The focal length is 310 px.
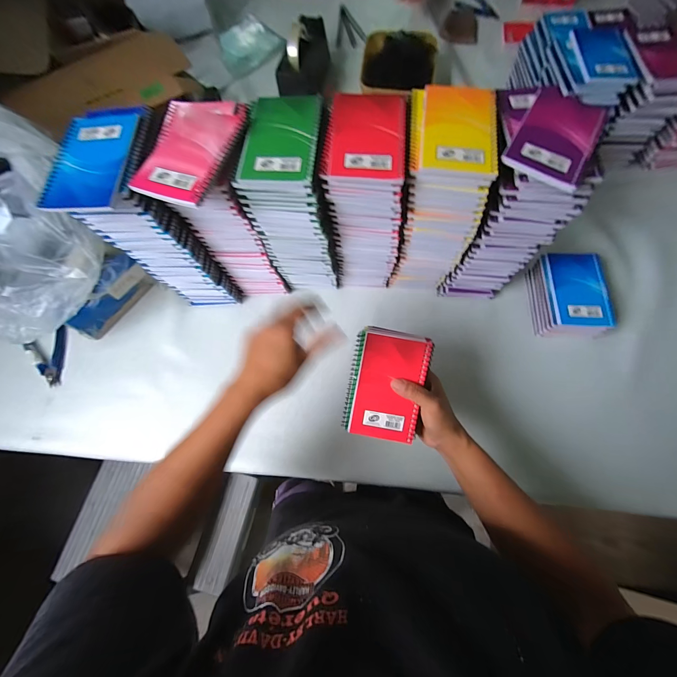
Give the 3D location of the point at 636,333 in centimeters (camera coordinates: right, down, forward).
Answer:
(50.4, -0.9, 53.0)

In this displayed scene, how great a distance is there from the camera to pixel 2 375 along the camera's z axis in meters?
0.54

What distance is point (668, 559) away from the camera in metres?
0.97

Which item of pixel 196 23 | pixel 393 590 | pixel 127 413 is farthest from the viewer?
pixel 196 23

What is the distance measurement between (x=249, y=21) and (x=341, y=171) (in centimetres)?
89.5

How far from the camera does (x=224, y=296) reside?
1.802ft

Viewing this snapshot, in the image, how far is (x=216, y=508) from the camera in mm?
1040

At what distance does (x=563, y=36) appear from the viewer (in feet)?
1.84

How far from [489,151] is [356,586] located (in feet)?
1.38

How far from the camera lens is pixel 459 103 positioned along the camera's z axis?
0.36 m

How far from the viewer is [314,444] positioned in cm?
50.9

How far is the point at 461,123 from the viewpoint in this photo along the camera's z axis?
0.35 m

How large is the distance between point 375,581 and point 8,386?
673mm

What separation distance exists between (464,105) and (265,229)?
27.6cm

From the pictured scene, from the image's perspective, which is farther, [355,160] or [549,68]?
[549,68]

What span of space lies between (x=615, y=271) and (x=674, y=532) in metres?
0.96

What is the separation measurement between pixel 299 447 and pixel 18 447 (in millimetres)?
452

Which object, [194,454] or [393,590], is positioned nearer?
[393,590]

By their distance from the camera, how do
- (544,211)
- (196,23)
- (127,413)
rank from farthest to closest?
1. (196,23)
2. (127,413)
3. (544,211)

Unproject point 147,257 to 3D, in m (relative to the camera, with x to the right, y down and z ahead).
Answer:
(-0.280, -0.118, 0.458)

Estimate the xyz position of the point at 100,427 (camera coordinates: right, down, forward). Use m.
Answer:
(-0.389, 0.146, 0.514)

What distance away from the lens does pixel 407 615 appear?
0.20 metres

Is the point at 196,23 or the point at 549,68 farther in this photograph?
the point at 196,23
